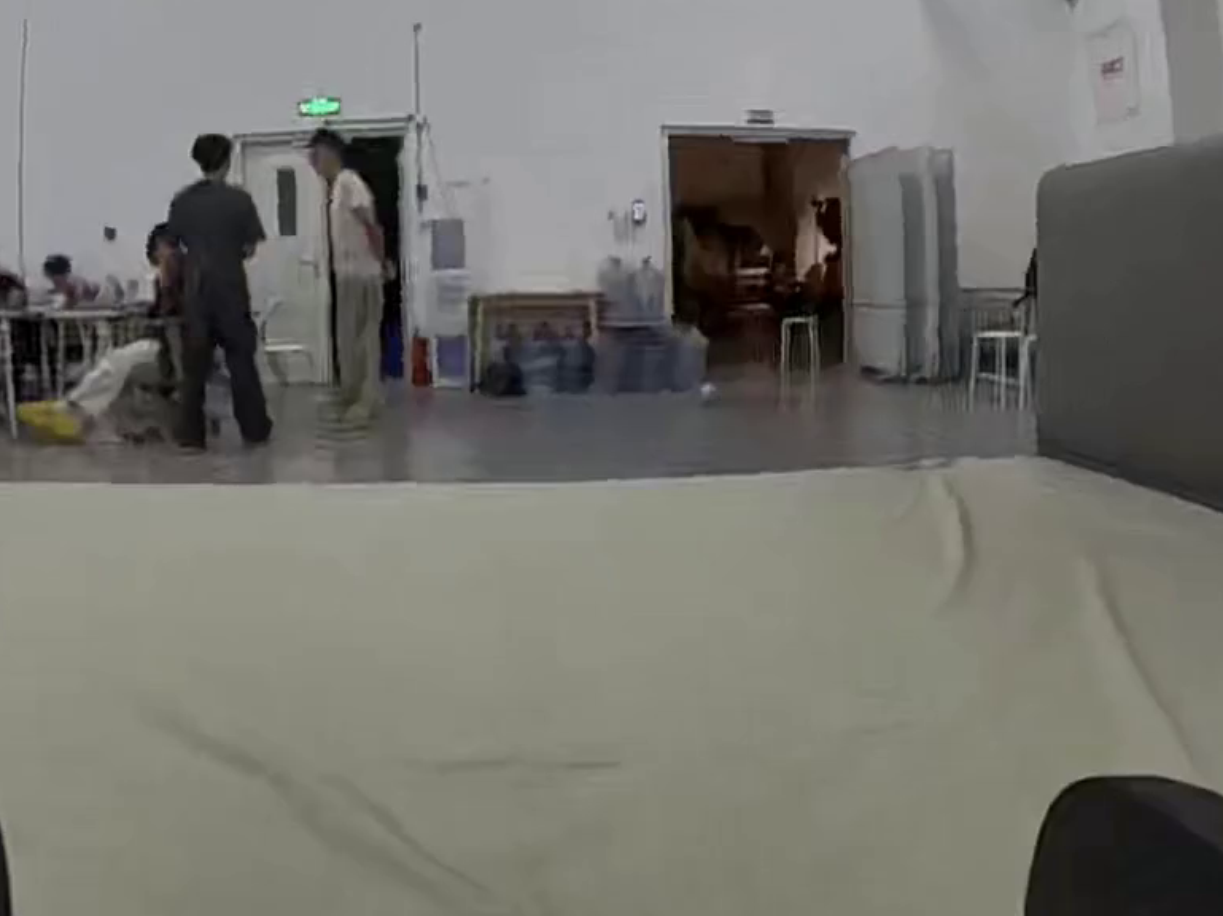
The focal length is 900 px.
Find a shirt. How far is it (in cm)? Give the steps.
Location: (213, 223)
Edge pixels: (203, 179), (235, 305)
Span in the image = sqrt((235 - 203)^2 + (305 - 179)^2) = 130 px
Physical span ≈ 67.9 cm
Distance from the camera = focal length * physical span / span in the image = 900 * 67.9 / 130 = 470.1 cm
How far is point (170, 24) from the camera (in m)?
6.92
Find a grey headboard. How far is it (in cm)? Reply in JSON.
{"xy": [1222, 307], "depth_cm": 94.7}
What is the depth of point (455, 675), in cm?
71.2
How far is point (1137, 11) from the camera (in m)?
6.25
